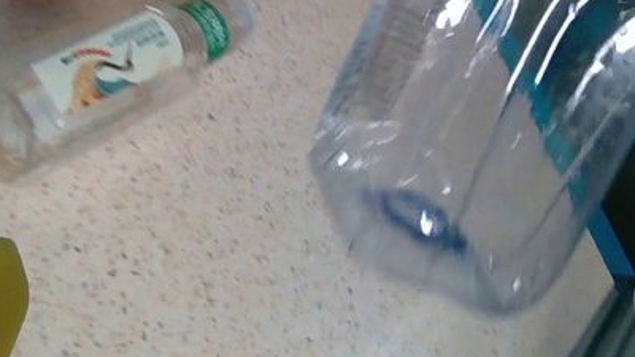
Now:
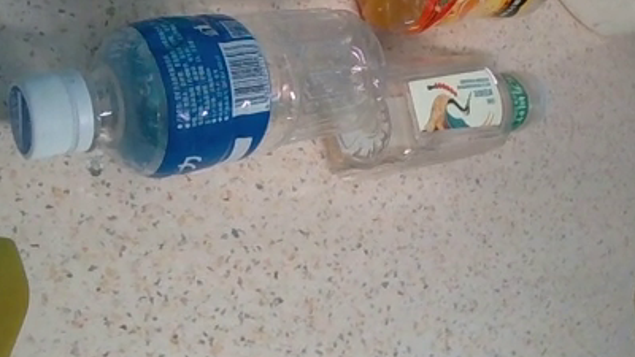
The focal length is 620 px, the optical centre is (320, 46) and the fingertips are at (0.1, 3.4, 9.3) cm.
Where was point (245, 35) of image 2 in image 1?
out of view
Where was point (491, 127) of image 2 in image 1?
[168, 73]
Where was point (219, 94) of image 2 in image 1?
out of view
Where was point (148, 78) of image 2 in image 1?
out of view
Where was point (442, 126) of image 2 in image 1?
[94, 97]
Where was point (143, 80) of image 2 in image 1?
out of view
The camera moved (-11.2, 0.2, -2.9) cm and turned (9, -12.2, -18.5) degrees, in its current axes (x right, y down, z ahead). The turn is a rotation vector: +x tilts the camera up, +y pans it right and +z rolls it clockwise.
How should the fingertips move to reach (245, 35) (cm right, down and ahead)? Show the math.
In image 1: out of view, so can't triangulate
Estimated depth ≈ 25.0 cm
Right of the camera = (x - centre x) × depth / focal length = (245 - 320) × 25.0 / 620 = -3.0 cm
Down from the camera = (y - centre y) × depth / focal length = (35 - 46) × 25.0 / 620 = -0.4 cm
From the fingertips = (right, down, depth) - fingertips = (-3.0, -0.4, 25.0) - (0.1, 3.4, 9.3) = (-3.1, -3.8, 15.7) cm
Would closing now pinch that exact spot? no
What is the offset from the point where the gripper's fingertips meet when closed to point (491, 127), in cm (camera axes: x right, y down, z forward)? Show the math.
In image 1: (168, 73)
Lens distortion: small
With the camera's turn undone = (168, 73) rotated by (-9, 12.2, 18.5) degrees = (284, 140)
Shift in x = 284 - 491 = -207 px
Pixels from centre = 284 - 320 = -36 px
Depth = (focal length × move right - pixels from centre × move ahead) / shift = (620 × (-11.2) - (-36) × (-2.9)) / (-207) = (-6944 - 104.4) / (-207) = -7048.4 / (-207) = 34.1 cm
Right of the camera = (x - centre x) × depth / focal length = (491 - 320) × 34.1 / 620 = 9.4 cm
Down from the camera = (y - centre y) × depth / focal length = (127 - 46) × 34.1 / 620 = 4.5 cm
From the fingertips = (right, down, depth) - fingertips = (9.4, 4.5, 34.1) - (0.1, 3.4, 9.3) = (9.3, 1.1, 24.8) cm
Would closing now pinch that exact spot? no
